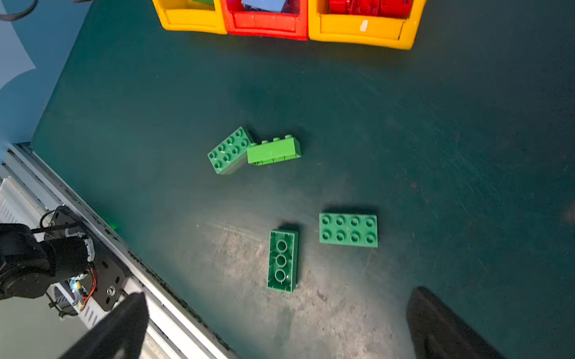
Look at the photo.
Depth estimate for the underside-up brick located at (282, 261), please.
The camera sees the underside-up brick located at (282, 261) at a depth of 33.9cm.
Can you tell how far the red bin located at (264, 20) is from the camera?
The camera is separated from the red bin located at (264, 20) by 33.2cm.
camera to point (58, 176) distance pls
Seen from the camera, point (58, 176) lies at a depth of 48.1cm.
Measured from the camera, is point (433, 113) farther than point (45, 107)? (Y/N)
N
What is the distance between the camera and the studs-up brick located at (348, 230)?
The studs-up brick located at (348, 230) lies at roughly 31.6cm from the camera.
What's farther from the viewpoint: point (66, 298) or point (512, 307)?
As for point (66, 298) and point (512, 307), the farther away is point (66, 298).
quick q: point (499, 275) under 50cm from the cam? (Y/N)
Y
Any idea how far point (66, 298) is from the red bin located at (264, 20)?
The estimated distance from the red bin located at (264, 20) to point (66, 298) is 51.9cm.
